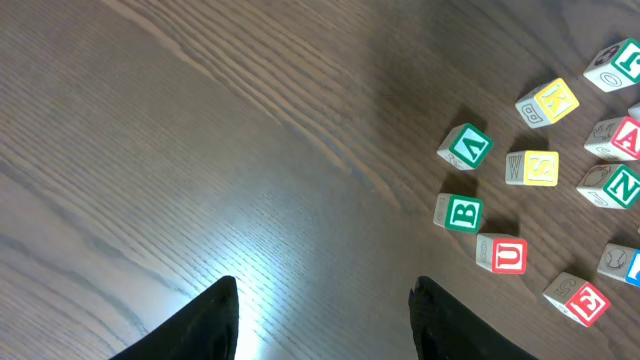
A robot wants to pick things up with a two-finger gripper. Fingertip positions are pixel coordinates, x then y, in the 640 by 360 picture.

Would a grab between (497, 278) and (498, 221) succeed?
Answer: Yes

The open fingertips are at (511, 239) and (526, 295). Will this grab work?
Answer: No

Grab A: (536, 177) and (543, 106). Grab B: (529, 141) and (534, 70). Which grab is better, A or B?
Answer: B

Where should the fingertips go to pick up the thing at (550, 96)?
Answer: [[501, 104], [573, 121]]

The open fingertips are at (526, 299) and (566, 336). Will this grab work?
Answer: No

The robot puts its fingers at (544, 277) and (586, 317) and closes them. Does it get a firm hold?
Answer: Yes

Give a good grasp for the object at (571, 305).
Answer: [[542, 325], [575, 254]]

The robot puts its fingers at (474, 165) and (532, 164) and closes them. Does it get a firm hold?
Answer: No

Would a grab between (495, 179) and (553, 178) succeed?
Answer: Yes

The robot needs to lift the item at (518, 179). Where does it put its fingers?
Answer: [[514, 133], [536, 203]]

